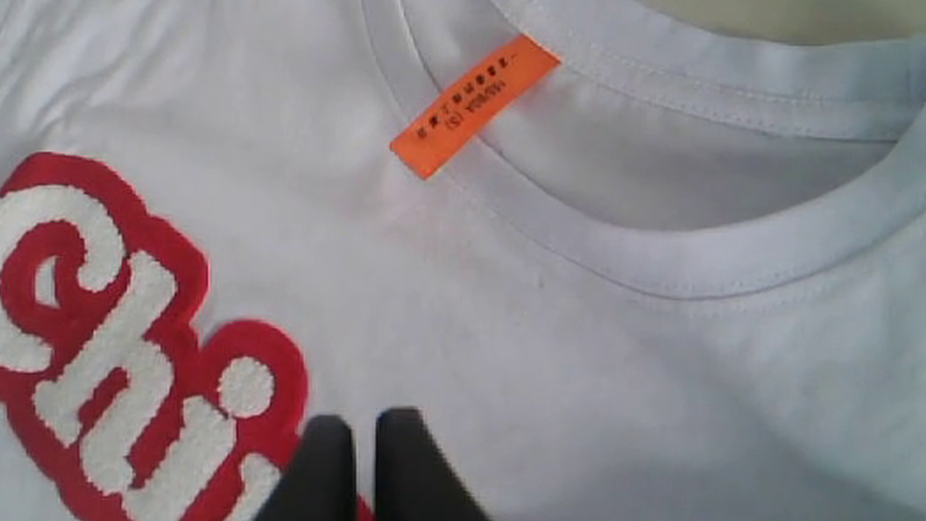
- The gripper must shift which way to line up with the tag seen at (x=470, y=103), left or right?
Options: right | left
- right
- Give the horizontal offset in the image from the fingertips to the white T-shirt seen at (x=646, y=309).
Options: 0.07 meters to the right | 0.07 meters to the left
- 0.07 meters to the right
- Need the vertical delta between the gripper's pointing axis and the tag seen at (x=470, y=103) in tool coordinates.
Options: 0.03 meters up | 0.03 meters down
- 0.03 meters up
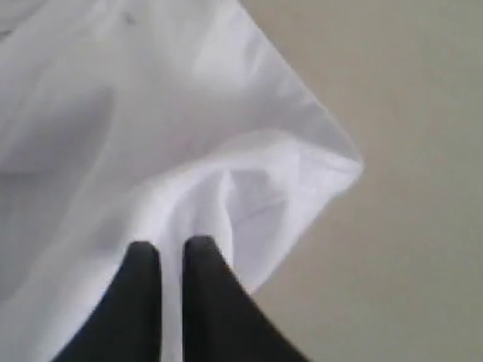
- The gripper must shift which way to line up with the white T-shirt seen at (x=20, y=118), left or right?
Options: right | left
- left
- Need the vertical delta between the gripper's pointing axis and the white T-shirt seen at (x=20, y=118) in tool coordinates. Use m. No need to be exact.
- 0.01 meters up
